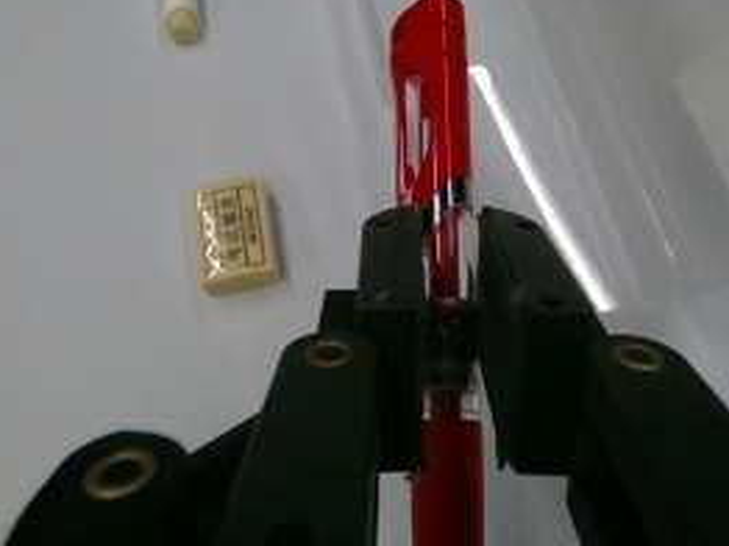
> What does the cream eraser at column 232, row 215 measure across (m)? A rough figure will do.
0.02
> Tell me the actual length of the cream eraser at column 232, row 215. Answer in m. A rough figure will do.
0.03
> The cream eraser at column 232, row 215 or the red pen at column 429, row 59, farther from camera?
cream eraser
